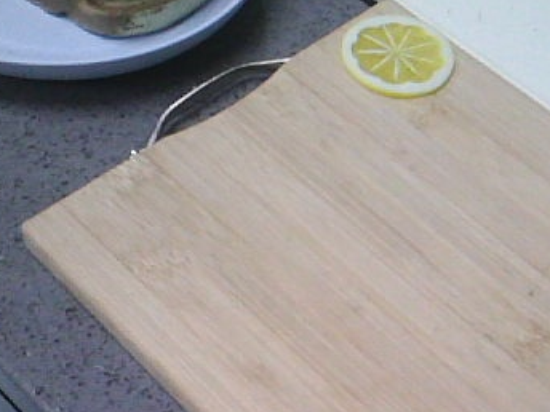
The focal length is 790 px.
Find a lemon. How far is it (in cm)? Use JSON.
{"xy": [395, 55], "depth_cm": 40.7}
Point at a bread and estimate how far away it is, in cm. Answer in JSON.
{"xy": [104, 5], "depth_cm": 40.6}
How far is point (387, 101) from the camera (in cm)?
39.6
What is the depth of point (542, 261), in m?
0.355
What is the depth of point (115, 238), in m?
0.340
